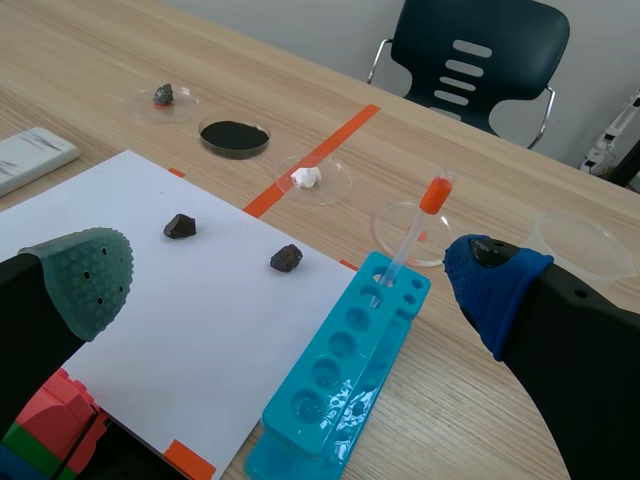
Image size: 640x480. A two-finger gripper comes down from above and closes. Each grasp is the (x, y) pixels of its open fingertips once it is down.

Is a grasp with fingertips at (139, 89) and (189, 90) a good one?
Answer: No

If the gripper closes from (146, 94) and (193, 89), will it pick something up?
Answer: No

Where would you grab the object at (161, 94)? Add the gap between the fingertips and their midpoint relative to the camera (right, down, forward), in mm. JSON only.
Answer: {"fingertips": [[147, 101], [180, 98]], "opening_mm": 43, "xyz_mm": [-219, -187, 525]}

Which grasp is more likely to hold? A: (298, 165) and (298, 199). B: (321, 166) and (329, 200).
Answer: A

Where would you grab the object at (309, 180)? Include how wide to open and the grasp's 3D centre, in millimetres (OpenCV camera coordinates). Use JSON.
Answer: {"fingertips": [[278, 183], [332, 180]], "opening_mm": 65, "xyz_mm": [-24, -65, 458]}

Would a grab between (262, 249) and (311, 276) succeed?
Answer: Yes

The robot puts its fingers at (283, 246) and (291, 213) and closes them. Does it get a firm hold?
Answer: No

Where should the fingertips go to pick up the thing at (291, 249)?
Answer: [[275, 249], [298, 278]]

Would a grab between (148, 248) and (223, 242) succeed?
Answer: No

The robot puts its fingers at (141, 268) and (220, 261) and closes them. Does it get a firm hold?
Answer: No

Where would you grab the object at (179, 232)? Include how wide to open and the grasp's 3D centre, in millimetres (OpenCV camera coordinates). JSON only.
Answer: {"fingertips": [[177, 211], [184, 252]], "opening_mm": 56, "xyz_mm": [-139, -7, 372]}

